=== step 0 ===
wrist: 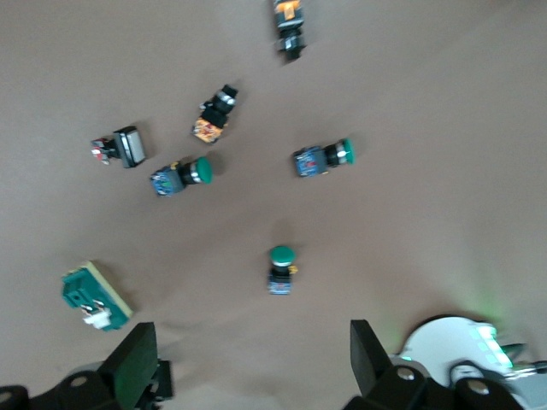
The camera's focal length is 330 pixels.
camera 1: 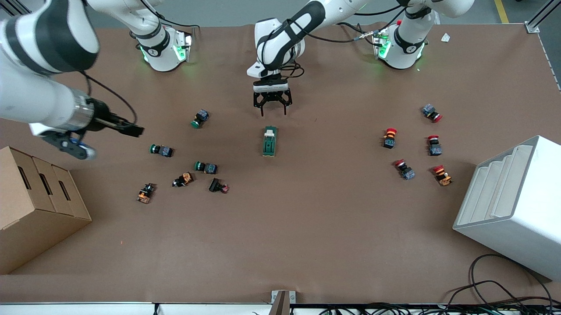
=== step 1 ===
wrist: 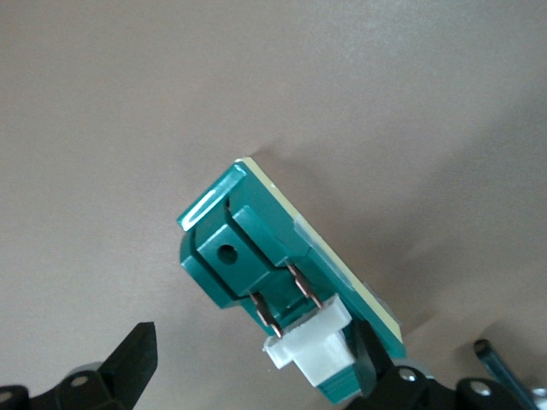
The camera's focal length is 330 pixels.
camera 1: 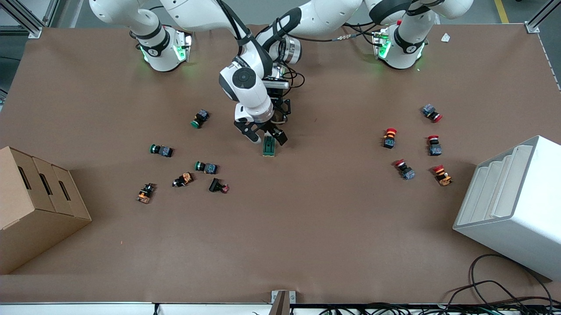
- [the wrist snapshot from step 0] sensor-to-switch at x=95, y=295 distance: 20.3 in
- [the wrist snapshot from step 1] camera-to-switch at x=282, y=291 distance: 5.8 in
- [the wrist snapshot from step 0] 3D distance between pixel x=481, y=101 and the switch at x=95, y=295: 25.2 in
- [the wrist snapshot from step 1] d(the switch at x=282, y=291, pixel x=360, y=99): 3.8 in
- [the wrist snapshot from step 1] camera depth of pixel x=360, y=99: 6.1 in
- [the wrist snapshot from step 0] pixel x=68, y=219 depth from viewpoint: 19.6 in
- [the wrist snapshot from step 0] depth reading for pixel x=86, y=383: 4.0 in
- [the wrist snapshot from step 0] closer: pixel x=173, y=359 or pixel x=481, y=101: pixel x=481, y=101
